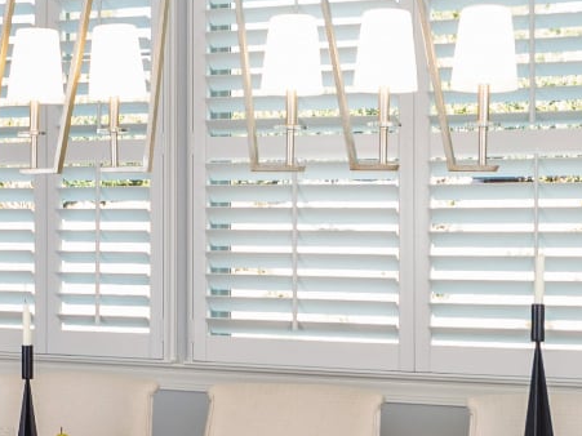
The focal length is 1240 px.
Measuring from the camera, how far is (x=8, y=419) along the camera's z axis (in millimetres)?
3322

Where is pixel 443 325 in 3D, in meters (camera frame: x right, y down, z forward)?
(0.45, 0.32, 3.65)

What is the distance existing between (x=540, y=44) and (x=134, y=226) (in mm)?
1413

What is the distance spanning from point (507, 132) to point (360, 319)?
2.34 feet

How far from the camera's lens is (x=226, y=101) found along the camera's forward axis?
3878mm

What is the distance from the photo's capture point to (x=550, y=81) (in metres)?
3.52

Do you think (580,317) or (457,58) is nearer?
(457,58)

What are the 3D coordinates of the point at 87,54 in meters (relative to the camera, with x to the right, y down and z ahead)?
(-0.65, -0.52, 3.98)

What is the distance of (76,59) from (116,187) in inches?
72.3

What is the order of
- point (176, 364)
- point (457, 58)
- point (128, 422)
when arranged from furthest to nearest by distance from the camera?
point (176, 364)
point (128, 422)
point (457, 58)

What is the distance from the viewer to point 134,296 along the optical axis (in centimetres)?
401

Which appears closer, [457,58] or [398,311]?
[457,58]

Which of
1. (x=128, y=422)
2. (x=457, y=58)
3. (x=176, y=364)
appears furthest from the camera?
(x=176, y=364)

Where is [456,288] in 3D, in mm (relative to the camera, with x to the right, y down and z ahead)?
(483, 205, 3625)

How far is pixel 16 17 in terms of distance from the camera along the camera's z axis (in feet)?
13.8

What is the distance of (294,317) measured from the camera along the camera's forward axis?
381cm

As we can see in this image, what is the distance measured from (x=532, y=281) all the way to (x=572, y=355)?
234 mm

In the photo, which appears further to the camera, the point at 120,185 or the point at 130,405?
the point at 120,185

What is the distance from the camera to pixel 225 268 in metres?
3.92

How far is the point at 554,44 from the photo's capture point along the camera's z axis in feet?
11.5

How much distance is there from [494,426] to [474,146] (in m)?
0.98

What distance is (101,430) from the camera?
10.9ft

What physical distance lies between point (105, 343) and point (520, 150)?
4.89ft
